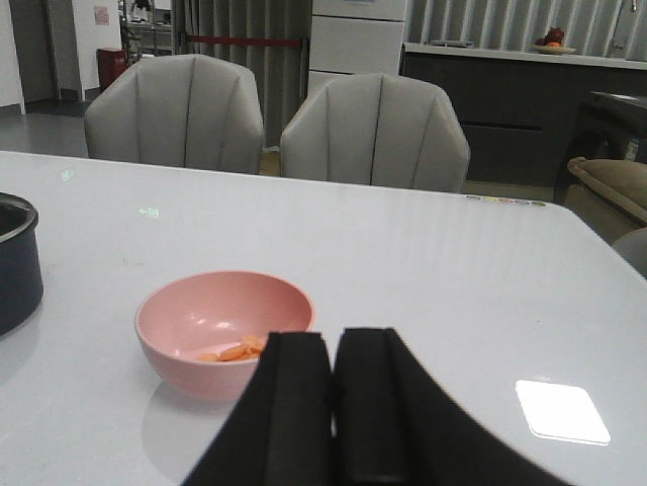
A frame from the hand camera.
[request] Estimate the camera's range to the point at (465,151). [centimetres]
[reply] about 121.7 cm
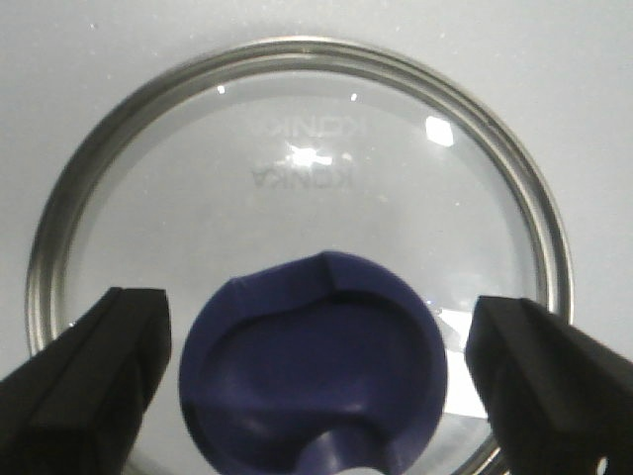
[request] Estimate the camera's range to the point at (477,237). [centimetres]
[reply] about 16.8 cm
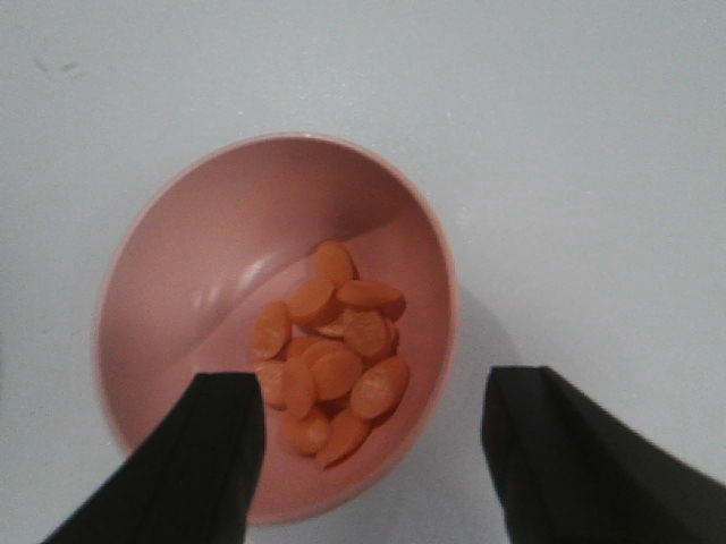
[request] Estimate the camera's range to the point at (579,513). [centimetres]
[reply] about 8.8 cm
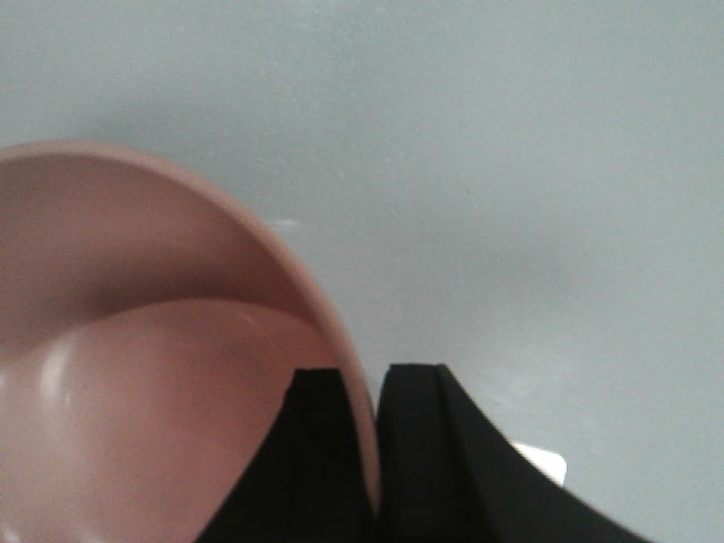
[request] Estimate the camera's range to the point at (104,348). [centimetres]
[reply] about 16.3 cm
